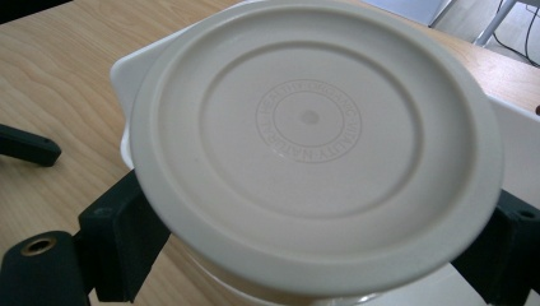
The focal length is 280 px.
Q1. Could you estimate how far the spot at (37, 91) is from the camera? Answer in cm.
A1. 26.2 centimetres

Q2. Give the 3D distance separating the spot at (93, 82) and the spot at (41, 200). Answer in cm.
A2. 13.1 centimetres

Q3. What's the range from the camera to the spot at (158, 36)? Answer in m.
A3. 0.328 metres

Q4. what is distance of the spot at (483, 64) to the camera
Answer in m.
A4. 0.322 metres

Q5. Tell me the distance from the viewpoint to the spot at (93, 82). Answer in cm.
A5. 27.4 centimetres

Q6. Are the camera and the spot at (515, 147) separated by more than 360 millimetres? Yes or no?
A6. no

